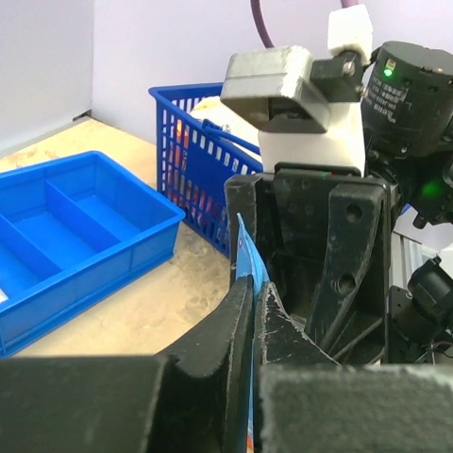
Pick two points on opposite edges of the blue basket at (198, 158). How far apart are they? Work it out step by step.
Physical size: about 27.3 cm
Edge pixels: (201, 84), (215, 247)
Size in the image = sqrt((215 - 201)^2 + (247 - 84)^2) = 164 px
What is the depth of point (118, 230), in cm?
57.3
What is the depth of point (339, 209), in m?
0.169
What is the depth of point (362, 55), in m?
0.158
